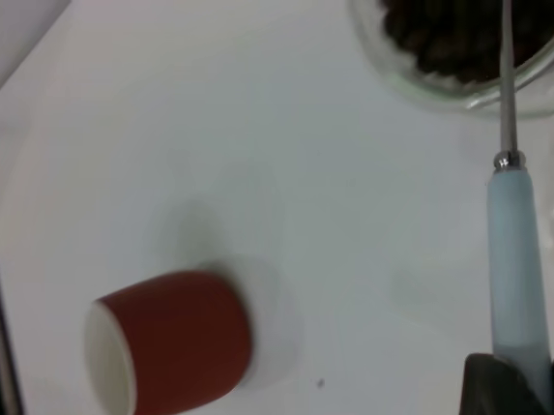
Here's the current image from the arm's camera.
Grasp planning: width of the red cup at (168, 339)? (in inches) The red cup at (168, 339): about 4.3 inches.
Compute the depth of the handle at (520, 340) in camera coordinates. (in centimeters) Looks like 11.7 centimeters.
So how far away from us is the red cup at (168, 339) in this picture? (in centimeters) About 35.3 centimeters.
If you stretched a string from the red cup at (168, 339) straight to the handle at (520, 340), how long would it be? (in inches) My estimate is 10.6 inches.
